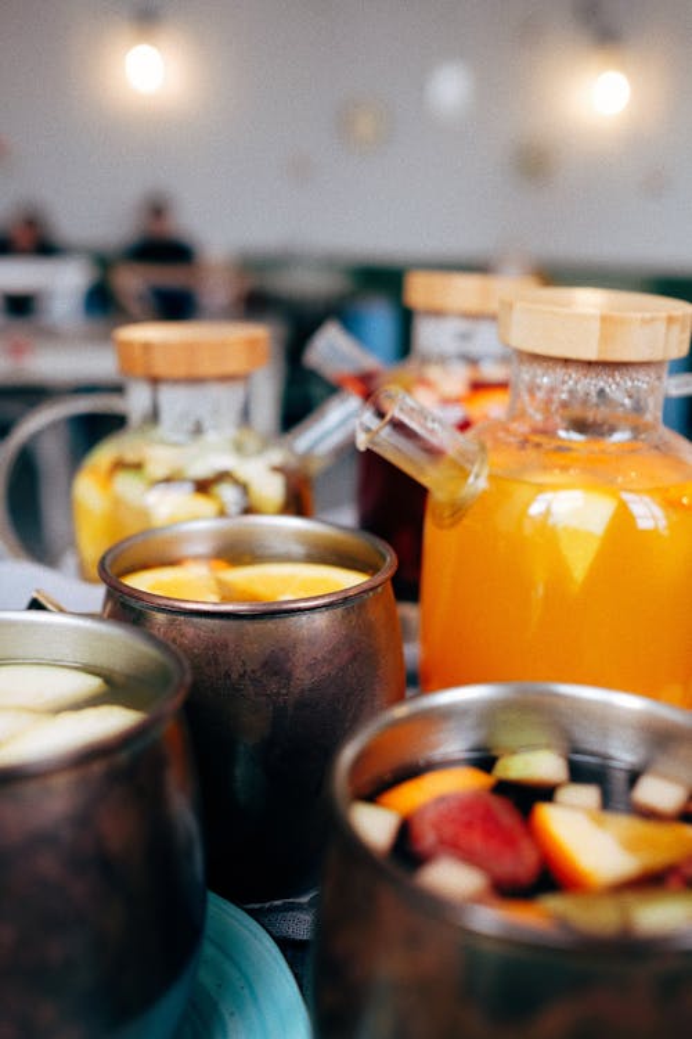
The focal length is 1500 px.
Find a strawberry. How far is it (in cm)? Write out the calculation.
Pixel: (478, 836)
Endpoints: (415, 811), (541, 862)
Apparent size = √((541 − 415)² + (862 − 811)²) = 136 px
True size ≈ 3.3 cm
Depth = focal length × true size / apparent size = 1500 × 3.3 / 136 = 36.4 cm
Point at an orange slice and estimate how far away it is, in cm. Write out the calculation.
Pixel: (284, 581)
Endpoints: (219, 585), (368, 575)
Apparent size = √((368 − 219)² + (585 − 575)²) = 149 px
True size ≈ 4.7 cm
Depth = focal length × true size / apparent size = 1500 × 4.7 / 149 = 47.3 cm
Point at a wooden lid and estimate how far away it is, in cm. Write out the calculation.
Pixel: (191, 349)
Endpoints: (116, 349), (269, 348)
Apparent size = √((269 − 116)² + (349 − 348)²) = 153 px
True size ≈ 6.0 cm
Depth = focal length × true size / apparent size = 1500 × 6.0 / 153 = 58.8 cm
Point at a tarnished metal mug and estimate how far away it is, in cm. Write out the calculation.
Pixel: (269, 685)
Endpoints: (263, 518), (277, 895)
Apparent size = √((277 − 263)² + (895 − 518)²) = 377 px
True size ≈ 10.5 cm
Depth = focal length × true size / apparent size = 1500 × 10.5 / 377 = 41.8 cm
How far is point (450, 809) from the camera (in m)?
0.372
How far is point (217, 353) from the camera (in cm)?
58.8
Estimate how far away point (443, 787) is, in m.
0.379
